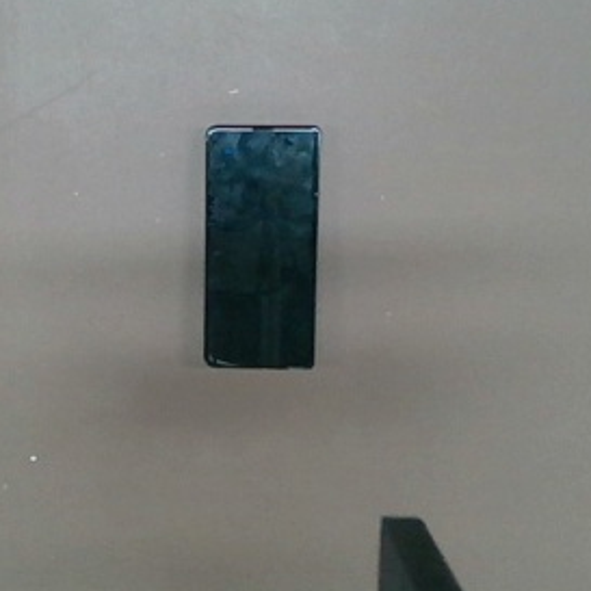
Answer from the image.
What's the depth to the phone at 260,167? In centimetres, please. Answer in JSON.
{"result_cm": 52.8}

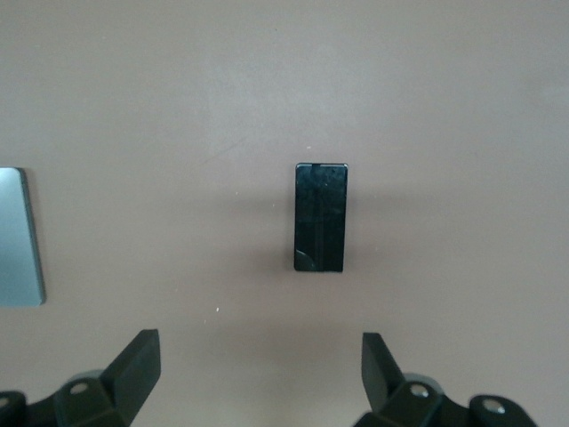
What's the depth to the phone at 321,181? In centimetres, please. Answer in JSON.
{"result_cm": 47.3}

